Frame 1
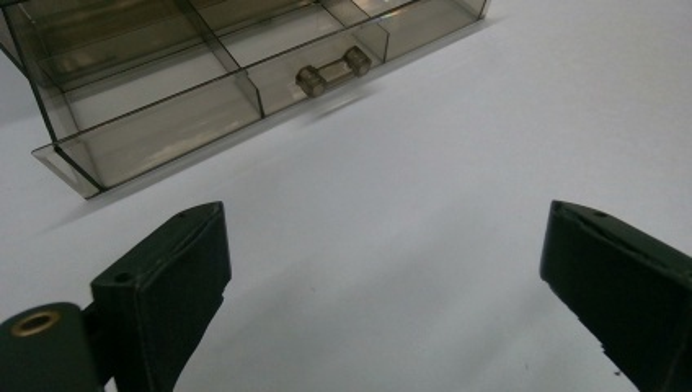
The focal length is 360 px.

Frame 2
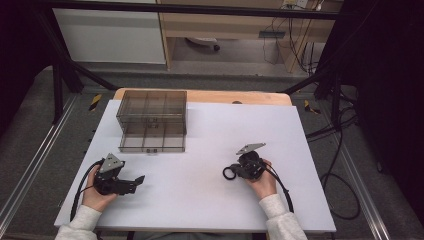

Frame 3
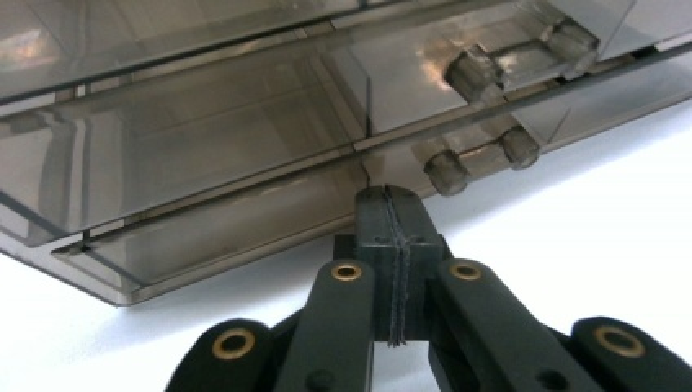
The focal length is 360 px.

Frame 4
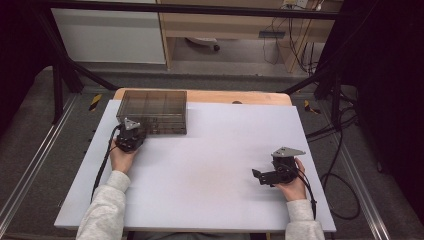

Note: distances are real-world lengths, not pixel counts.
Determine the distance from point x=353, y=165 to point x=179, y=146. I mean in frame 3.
0.043m
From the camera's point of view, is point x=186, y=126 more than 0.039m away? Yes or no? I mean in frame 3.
yes
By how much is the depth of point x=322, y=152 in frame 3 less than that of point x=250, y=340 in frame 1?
0.029m
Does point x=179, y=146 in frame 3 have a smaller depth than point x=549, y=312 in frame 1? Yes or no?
yes
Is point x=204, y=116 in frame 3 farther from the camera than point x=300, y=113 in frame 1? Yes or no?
no
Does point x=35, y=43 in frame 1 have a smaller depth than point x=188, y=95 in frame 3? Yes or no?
no
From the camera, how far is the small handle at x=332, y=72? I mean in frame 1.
0.163m
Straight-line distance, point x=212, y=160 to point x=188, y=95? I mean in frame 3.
0.017m
